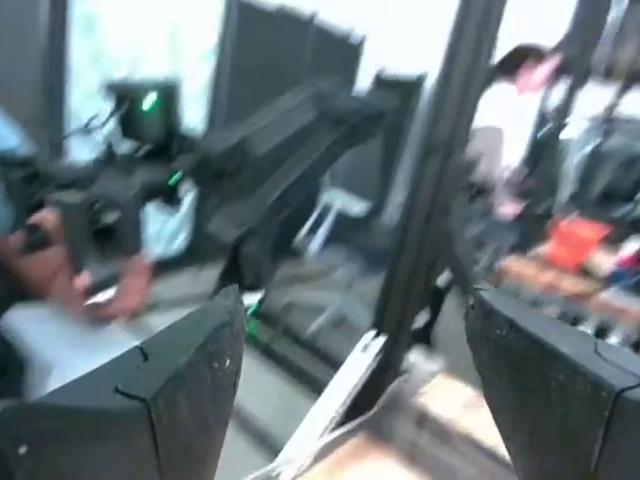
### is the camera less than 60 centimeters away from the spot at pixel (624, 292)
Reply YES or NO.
NO

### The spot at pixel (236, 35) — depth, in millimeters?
2549 millimeters

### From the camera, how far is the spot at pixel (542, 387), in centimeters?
7.5 centimeters

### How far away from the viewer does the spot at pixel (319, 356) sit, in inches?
20.9 inches

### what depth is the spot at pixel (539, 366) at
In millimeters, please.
75 millimeters

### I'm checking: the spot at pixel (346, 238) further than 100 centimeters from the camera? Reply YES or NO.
YES

